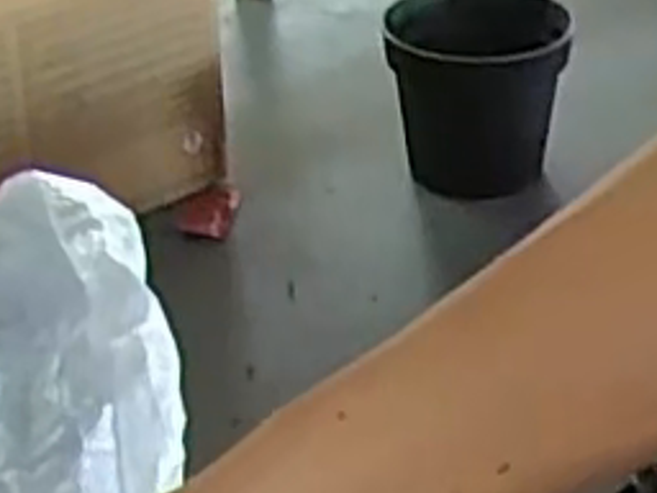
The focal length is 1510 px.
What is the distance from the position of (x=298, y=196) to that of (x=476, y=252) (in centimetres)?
21.3

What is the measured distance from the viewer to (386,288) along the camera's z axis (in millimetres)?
1442

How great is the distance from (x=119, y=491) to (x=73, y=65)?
2.774ft

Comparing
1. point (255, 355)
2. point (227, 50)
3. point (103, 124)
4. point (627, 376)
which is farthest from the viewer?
point (227, 50)

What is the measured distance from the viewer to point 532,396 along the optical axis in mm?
337

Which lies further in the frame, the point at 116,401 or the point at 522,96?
the point at 522,96

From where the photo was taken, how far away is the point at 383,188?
5.387 ft

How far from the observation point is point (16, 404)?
0.730m

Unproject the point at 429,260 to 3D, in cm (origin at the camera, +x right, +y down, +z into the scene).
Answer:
(10.0, 1.4, 148.4)

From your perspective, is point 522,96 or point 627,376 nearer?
point 627,376

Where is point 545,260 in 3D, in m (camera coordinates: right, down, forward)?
(0.050, 0.003, 0.348)

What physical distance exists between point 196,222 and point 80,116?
162 mm

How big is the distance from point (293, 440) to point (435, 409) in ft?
0.107

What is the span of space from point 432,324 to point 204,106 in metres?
1.276

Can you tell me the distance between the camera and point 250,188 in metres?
1.623

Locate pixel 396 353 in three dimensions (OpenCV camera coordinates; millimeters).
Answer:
(16, 24, 348)

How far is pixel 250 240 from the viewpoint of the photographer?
5.060 ft

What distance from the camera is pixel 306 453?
34.1 cm

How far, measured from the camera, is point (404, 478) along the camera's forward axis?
34.1 centimetres

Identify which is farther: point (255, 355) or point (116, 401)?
point (255, 355)

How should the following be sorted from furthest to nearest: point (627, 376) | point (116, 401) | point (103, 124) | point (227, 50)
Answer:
point (227, 50)
point (103, 124)
point (116, 401)
point (627, 376)

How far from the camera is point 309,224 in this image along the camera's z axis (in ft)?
5.145

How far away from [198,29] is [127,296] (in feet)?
2.795
